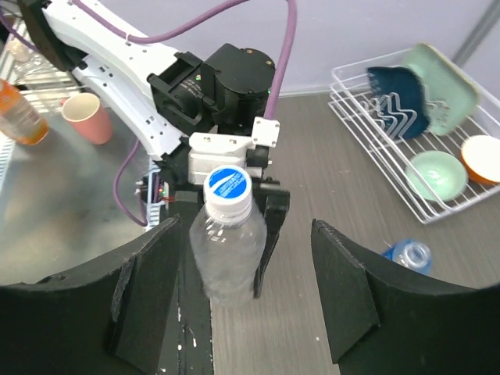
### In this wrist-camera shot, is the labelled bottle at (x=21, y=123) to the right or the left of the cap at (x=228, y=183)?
Left

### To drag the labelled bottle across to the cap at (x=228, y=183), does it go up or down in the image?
Down

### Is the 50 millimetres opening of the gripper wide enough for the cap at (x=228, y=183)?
Yes

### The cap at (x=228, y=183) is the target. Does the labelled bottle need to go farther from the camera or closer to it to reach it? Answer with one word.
Closer

